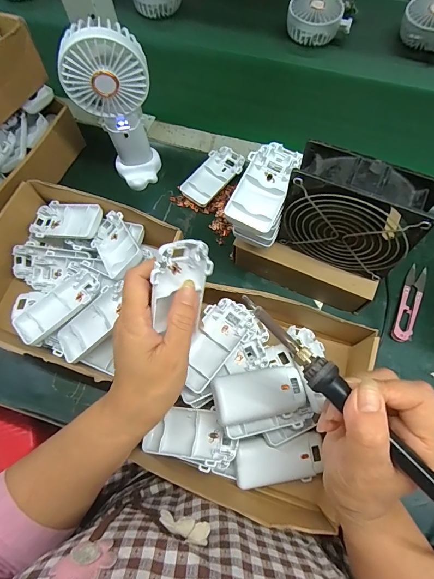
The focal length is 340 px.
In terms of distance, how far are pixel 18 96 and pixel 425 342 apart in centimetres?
56.8

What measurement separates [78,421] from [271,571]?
18.5 centimetres

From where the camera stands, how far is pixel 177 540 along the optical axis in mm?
243

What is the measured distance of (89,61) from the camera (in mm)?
330

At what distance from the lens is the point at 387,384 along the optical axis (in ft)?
0.71

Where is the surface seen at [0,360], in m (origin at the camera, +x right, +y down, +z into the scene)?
(-0.256, 0.084, 0.402)

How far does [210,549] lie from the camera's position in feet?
0.82

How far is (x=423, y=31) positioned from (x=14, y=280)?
720 millimetres

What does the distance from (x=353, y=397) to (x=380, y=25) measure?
0.68 m

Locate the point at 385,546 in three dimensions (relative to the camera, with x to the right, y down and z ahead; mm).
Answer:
(120, 183, 243)

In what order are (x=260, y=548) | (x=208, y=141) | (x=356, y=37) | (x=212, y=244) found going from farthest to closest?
1. (x=356, y=37)
2. (x=208, y=141)
3. (x=212, y=244)
4. (x=260, y=548)

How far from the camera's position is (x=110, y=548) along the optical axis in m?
0.23

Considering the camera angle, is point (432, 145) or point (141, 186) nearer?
point (141, 186)

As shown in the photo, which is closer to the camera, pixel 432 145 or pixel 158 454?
pixel 158 454

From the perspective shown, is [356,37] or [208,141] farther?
[356,37]

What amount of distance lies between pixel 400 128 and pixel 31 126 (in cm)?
60.0

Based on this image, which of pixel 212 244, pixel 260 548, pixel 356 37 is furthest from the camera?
pixel 356 37

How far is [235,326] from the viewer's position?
0.35m

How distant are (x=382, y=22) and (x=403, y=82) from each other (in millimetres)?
120

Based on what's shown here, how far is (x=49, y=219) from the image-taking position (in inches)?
17.15

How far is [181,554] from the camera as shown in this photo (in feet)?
0.77

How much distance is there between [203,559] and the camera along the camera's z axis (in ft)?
0.77

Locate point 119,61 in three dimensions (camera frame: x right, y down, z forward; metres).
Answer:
(-0.097, -0.225, 0.336)
